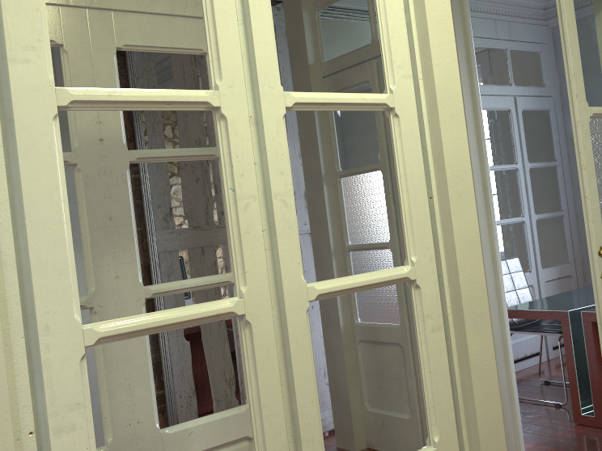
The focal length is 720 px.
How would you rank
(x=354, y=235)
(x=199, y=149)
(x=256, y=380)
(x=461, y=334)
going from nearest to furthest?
1. (x=256, y=380)
2. (x=461, y=334)
3. (x=199, y=149)
4. (x=354, y=235)

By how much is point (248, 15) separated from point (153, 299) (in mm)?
2609

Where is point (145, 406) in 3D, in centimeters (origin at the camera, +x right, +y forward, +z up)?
(-48, 226, -56)

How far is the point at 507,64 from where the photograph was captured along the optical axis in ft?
19.0

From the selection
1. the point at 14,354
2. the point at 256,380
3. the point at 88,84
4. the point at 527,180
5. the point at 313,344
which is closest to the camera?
the point at 14,354

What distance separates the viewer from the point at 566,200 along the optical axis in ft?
20.0

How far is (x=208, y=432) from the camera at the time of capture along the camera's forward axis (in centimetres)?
238

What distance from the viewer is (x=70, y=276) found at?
4.27ft

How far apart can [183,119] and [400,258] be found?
1468 mm

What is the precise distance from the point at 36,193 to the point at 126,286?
3.32 ft

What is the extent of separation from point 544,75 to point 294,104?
16.5ft

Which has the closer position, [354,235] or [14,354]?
[14,354]

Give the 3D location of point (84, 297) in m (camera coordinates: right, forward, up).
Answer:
(-0.65, 2.18, -0.22)

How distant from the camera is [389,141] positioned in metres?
3.78

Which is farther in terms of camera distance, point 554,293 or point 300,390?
point 554,293

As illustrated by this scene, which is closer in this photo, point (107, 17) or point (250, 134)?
point (250, 134)

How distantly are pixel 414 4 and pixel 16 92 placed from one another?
3.46 feet

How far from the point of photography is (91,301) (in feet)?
7.15

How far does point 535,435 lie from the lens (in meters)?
4.02

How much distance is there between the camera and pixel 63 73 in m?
2.19

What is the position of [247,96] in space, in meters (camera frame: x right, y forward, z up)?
(-0.12, 1.57, 0.28)

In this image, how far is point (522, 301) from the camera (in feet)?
16.6

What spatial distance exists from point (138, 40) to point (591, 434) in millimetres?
3176
